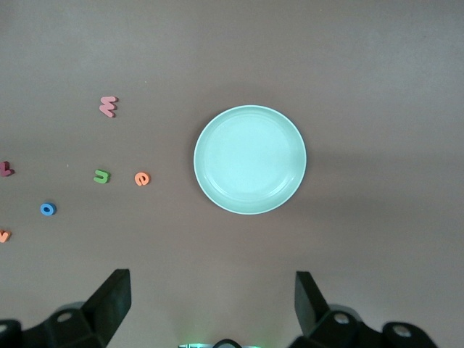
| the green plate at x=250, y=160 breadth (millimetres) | 198 |
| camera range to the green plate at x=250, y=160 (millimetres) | 516 |
